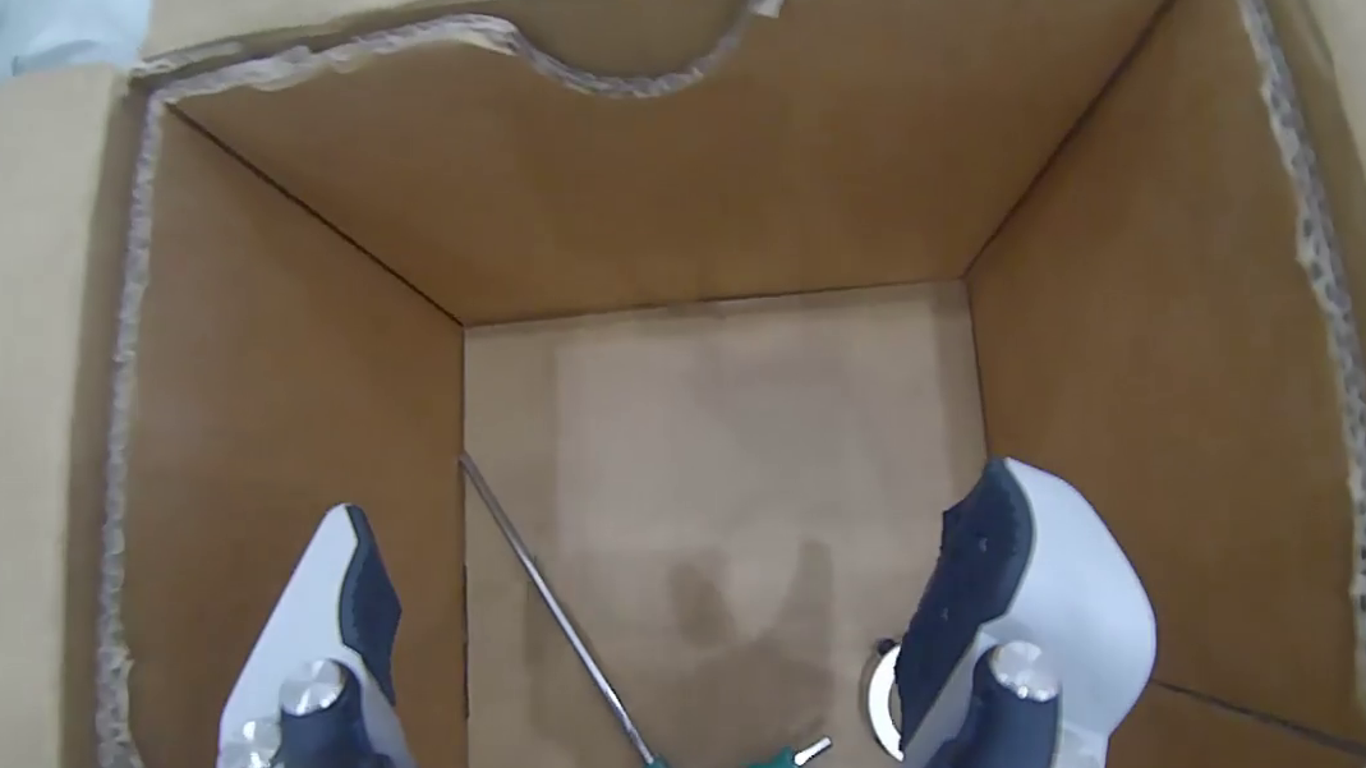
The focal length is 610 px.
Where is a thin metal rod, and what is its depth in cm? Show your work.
Location: (615, 703)
Opposite edges: (461, 454), (651, 763)
Apparent size = sqrt((651 - 461)^2 + (763 - 454)^2) = 363 px
Physical size: about 15.2 cm
Distance = focal length * physical size / apparent size = 610 * 15.2 / 363 = 25.5 cm
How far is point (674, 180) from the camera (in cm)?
18.1
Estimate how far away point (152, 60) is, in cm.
13.1
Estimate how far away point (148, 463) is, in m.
0.13
